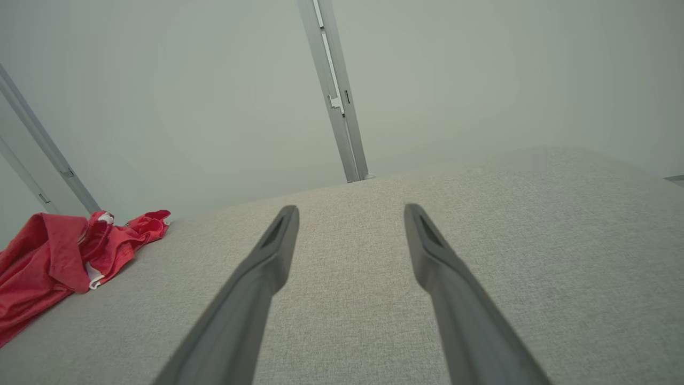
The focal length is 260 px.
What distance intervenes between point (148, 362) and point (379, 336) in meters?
0.24

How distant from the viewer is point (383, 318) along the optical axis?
0.785 ft

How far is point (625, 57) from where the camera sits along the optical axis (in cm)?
55.9

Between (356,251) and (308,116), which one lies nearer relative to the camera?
(356,251)

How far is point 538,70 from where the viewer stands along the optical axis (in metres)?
0.60

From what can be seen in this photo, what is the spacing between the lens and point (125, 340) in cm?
29.1

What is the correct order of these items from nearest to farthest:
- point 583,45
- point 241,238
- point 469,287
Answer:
point 469,287 → point 241,238 → point 583,45

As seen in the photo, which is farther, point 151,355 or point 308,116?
point 308,116

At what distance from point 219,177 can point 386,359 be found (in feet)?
2.48

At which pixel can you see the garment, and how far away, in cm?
(59, 262), 37.6 cm

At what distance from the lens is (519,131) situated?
0.67 meters

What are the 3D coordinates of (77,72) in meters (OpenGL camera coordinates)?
(-0.732, 0.331, -0.695)

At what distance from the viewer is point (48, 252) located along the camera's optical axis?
378 millimetres

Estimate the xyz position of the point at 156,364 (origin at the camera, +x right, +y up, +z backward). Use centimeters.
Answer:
(-18.3, -17.3, -25.4)

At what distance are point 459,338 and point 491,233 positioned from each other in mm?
275

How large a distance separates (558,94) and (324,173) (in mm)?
627

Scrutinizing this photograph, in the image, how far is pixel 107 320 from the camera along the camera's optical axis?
0.33 m

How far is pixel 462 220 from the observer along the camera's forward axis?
328 mm
